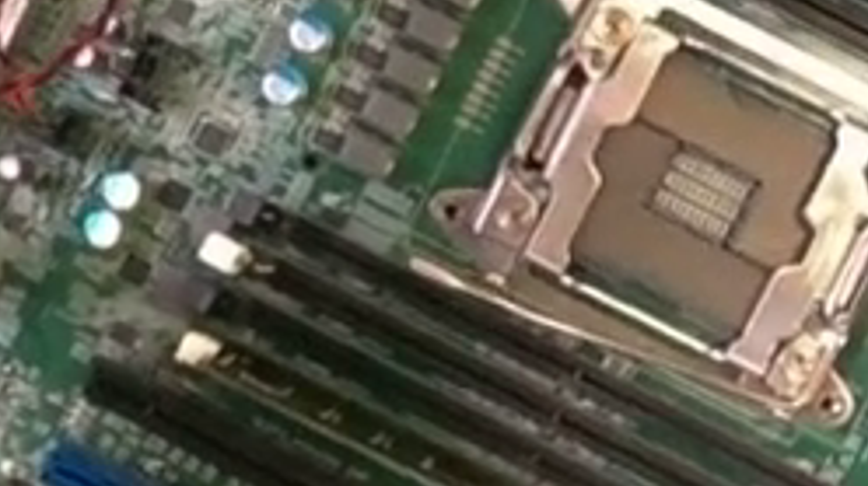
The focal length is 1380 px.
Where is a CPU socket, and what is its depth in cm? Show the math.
Pixel: (705, 190)
Endpoints: (626, 349), (774, 36)
Size in the image = sqrt((774 - 626)**2 + (349 - 36)**2) = 346 px
True size ~ 7.6 cm
Distance from the camera = focal length * true size / size in the image = 1380 * 7.6 / 346 = 30.3 cm
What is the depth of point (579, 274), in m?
0.30
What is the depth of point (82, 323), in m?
0.30
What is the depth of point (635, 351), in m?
0.29
